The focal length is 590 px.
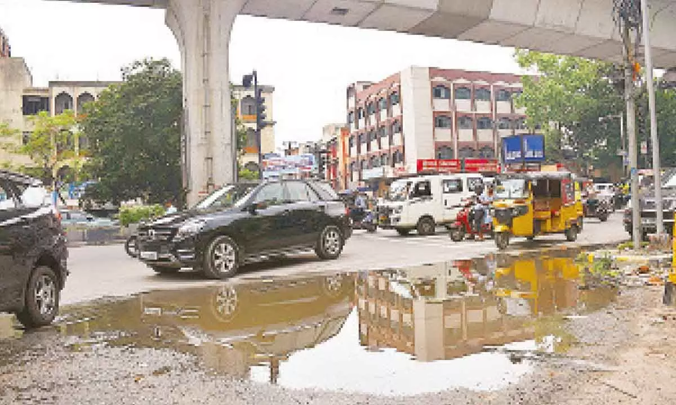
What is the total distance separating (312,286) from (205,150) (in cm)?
766

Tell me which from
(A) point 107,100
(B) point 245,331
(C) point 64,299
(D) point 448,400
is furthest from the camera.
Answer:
(A) point 107,100

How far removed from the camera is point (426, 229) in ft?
65.7

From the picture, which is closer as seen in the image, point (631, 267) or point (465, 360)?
point (465, 360)

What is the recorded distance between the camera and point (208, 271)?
999 centimetres

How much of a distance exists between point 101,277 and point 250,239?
306 cm

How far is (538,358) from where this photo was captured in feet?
14.5

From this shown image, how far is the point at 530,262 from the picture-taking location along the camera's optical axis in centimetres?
1038

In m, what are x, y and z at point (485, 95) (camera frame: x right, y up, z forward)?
(13.28, 9.62, 53.03)

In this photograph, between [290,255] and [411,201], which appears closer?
[290,255]

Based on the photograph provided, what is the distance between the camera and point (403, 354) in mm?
4691

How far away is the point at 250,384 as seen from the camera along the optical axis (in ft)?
13.2

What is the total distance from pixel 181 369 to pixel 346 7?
1204 centimetres

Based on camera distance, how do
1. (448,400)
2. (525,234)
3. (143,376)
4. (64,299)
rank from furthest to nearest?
1. (525,234)
2. (64,299)
3. (143,376)
4. (448,400)

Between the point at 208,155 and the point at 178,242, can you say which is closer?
the point at 178,242

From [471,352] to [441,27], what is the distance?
531 inches

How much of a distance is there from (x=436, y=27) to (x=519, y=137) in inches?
923

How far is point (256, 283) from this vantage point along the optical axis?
362 inches

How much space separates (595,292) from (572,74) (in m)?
39.5

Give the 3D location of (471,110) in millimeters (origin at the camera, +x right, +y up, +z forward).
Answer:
(11877, 8176, 52219)

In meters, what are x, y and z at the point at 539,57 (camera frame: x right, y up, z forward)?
(14.61, 10.50, 42.56)

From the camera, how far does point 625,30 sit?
1195 centimetres

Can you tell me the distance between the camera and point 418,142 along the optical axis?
49.8 meters
